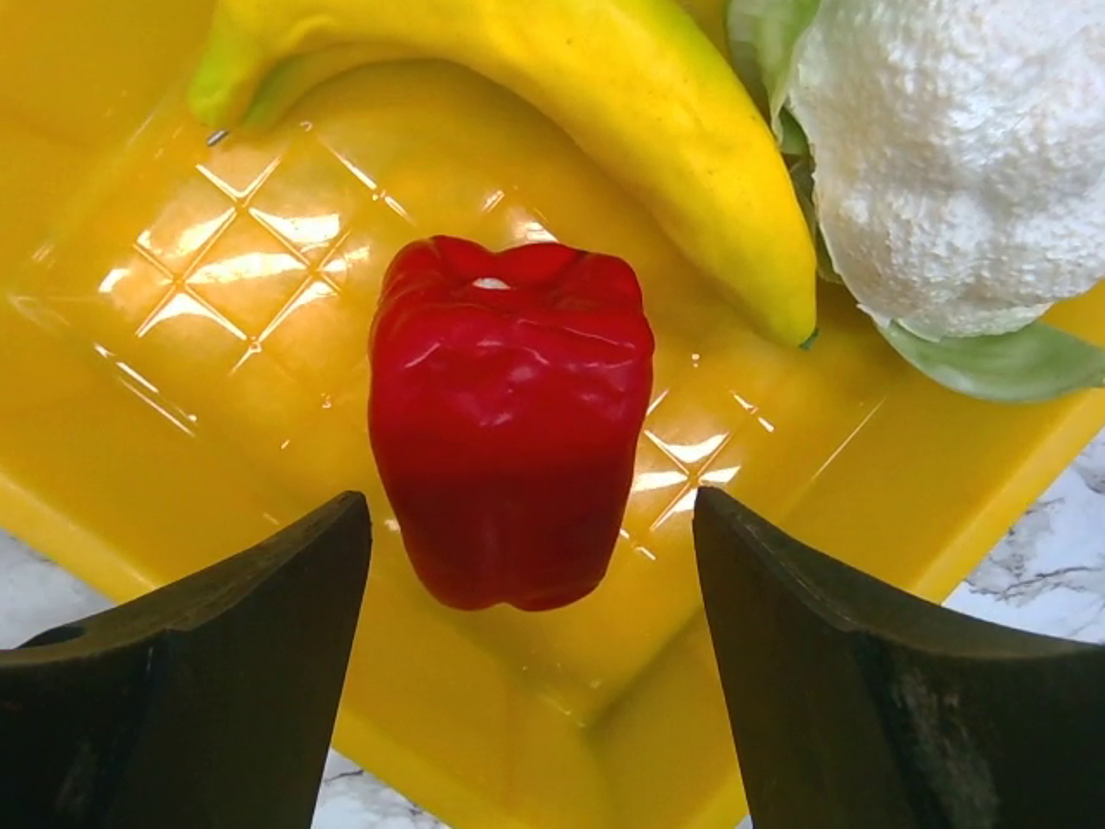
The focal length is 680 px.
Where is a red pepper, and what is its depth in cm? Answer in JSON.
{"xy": [511, 354], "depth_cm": 13.7}
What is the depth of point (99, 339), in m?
0.188
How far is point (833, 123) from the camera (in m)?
0.143
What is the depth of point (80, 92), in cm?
15.1
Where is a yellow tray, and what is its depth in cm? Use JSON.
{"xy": [190, 284], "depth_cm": 19.0}
